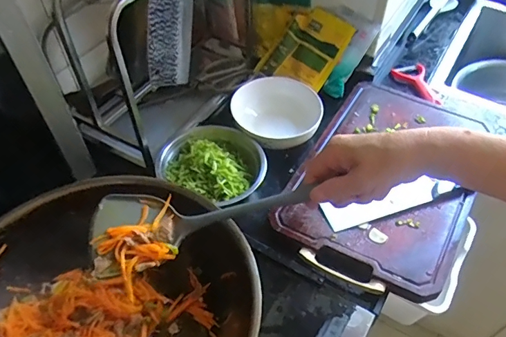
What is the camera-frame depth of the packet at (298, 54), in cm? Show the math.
Edges: (255, 31), (355, 31)
Real span across the view ≈ 18.2 cm
Span in pixels = 355 − 255 = 100 px
Focal length ≈ 430 px
Depth = focal length × real span / span in pixels = 430 × 18.2 / 100 = 78.3 cm
